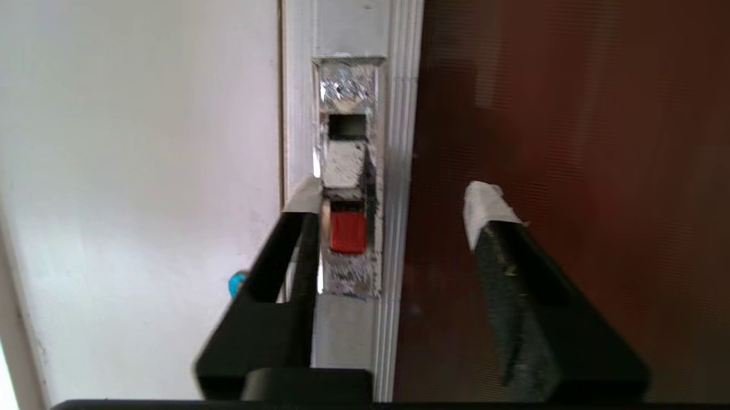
**Question:** What's the camera depth reading for the spot at pixel column 141, row 381?
**Answer:** 58.8 cm.

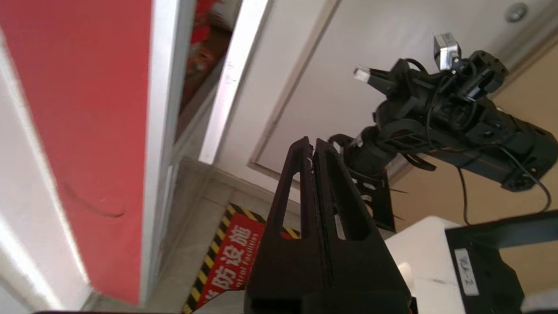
**Question:** What's the camera depth reading for the spot at pixel column 151, row 255?
**Answer:** 64.2 cm.

